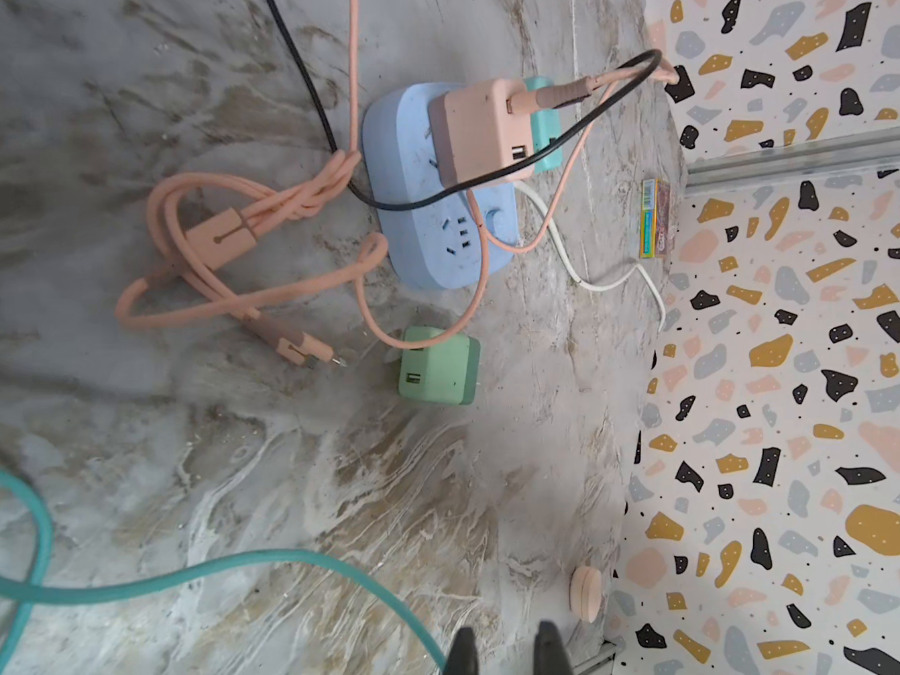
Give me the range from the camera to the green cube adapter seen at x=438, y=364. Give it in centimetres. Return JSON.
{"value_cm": 26.3}
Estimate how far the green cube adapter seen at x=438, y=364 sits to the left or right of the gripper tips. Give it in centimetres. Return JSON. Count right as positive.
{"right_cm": -3.3}
